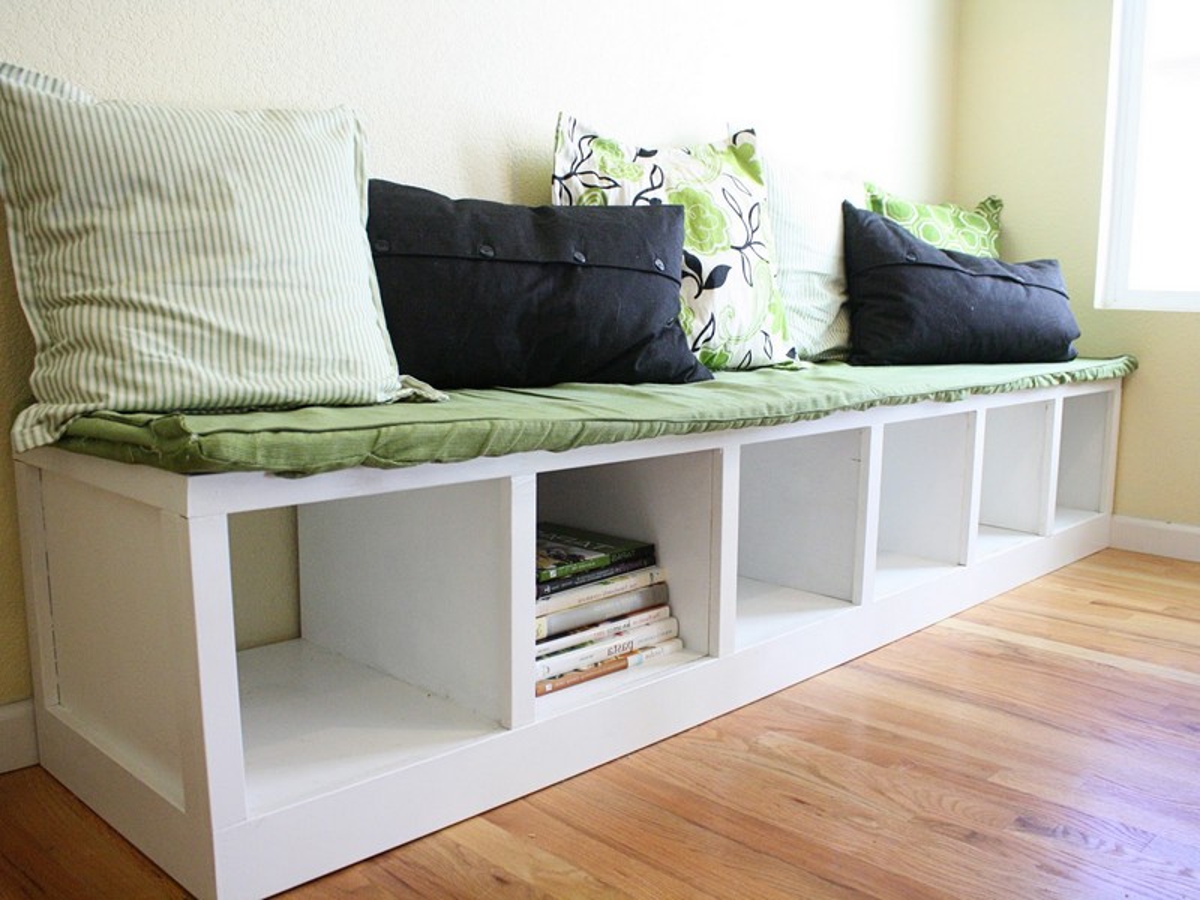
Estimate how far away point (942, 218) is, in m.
2.748
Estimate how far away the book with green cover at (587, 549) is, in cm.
161.4
